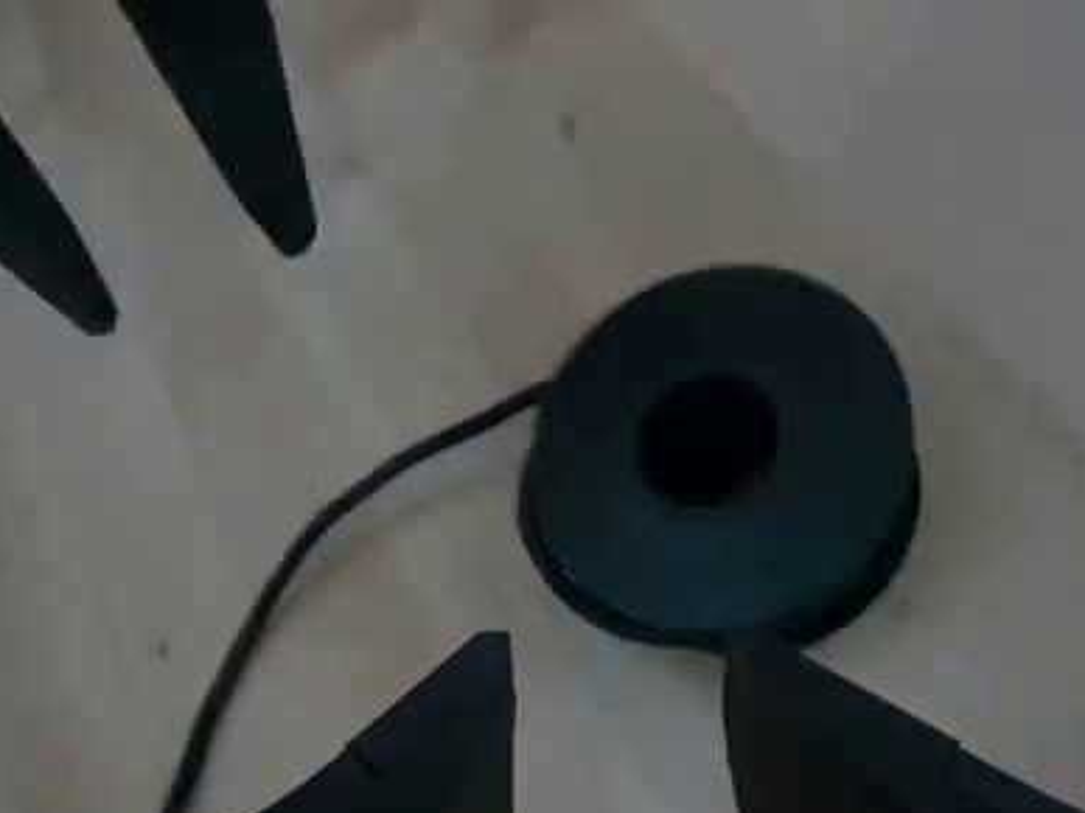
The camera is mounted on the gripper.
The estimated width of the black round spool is 2.6 inches.
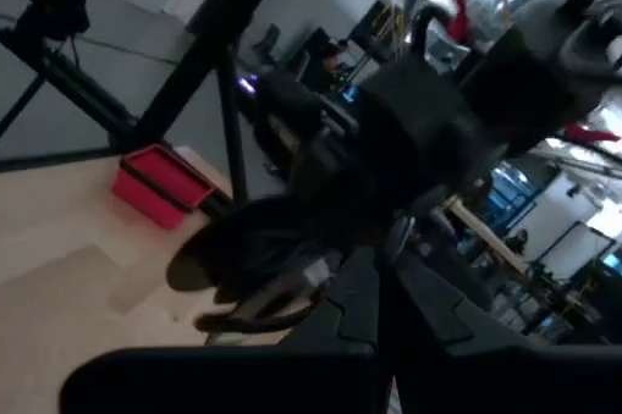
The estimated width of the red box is 4.3 inches.
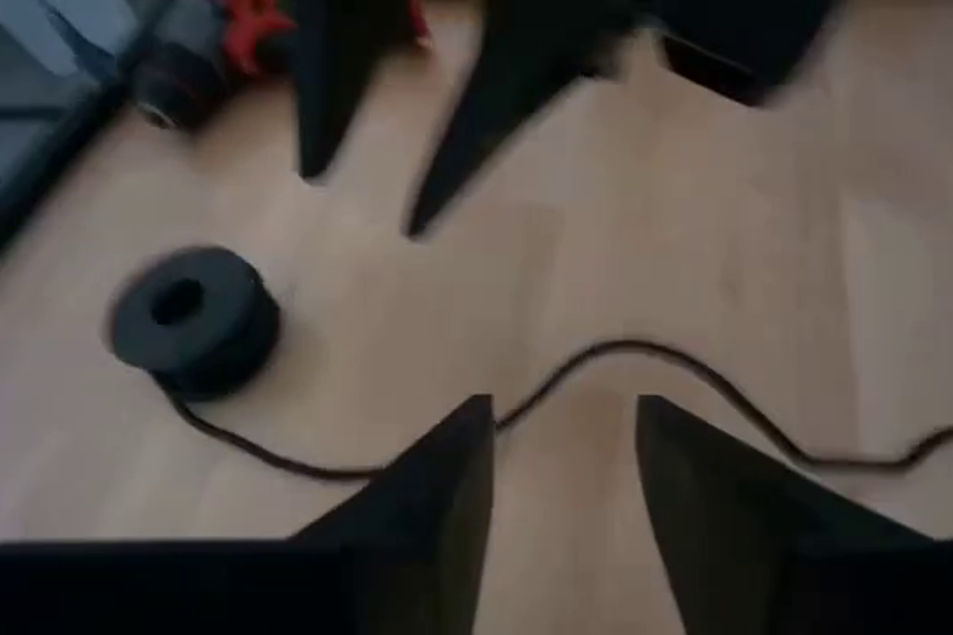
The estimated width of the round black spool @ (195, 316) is 2.9 inches.
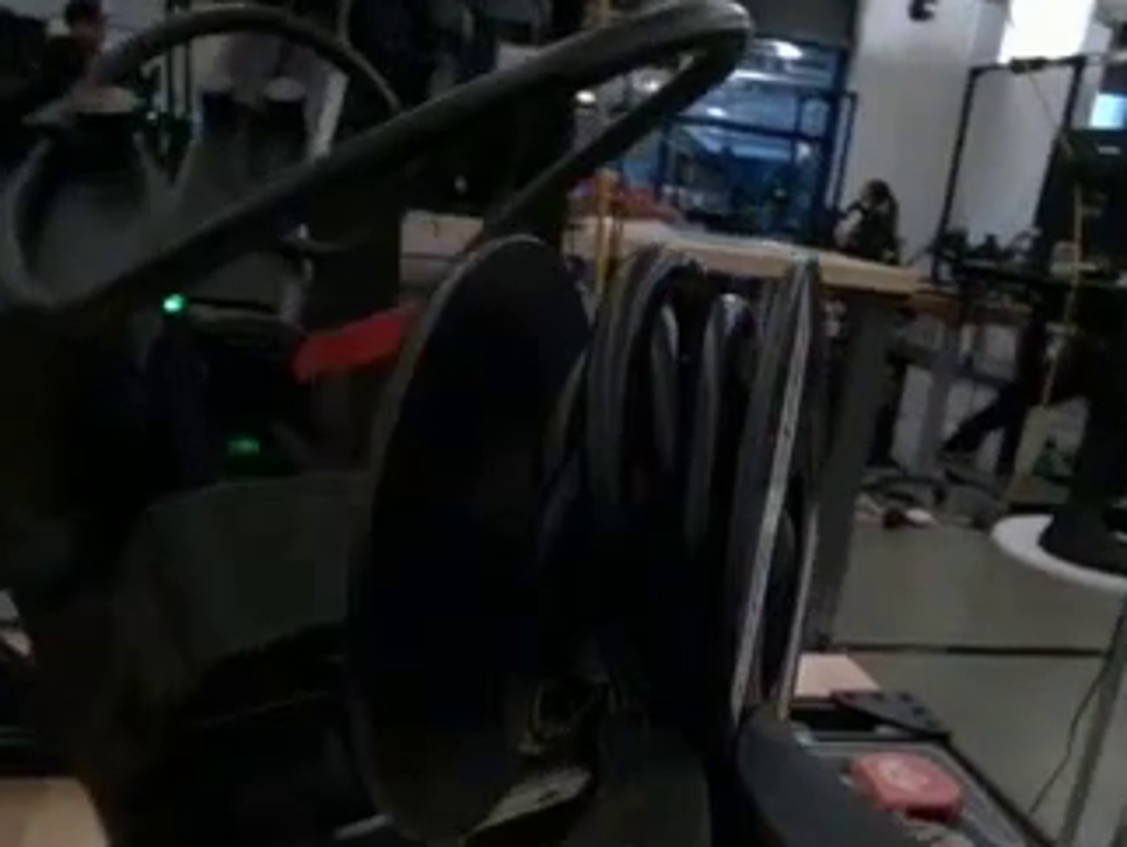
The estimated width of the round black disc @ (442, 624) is 0.8 inches.
